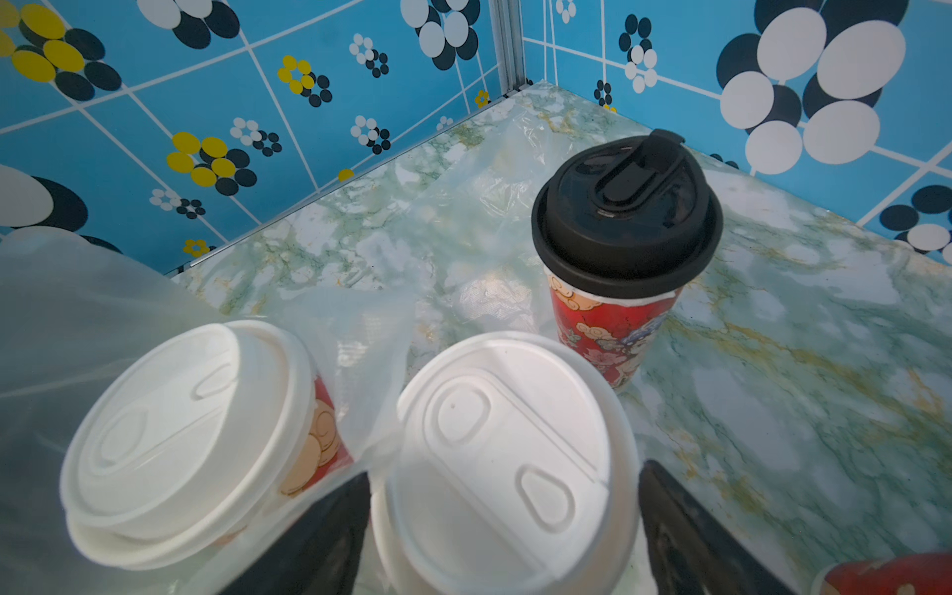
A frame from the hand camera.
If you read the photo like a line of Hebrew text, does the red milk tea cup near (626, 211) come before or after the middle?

Before.

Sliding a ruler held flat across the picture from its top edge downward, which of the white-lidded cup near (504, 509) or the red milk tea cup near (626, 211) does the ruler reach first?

The red milk tea cup.

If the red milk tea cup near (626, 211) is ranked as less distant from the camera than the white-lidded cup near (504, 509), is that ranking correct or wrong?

Wrong.

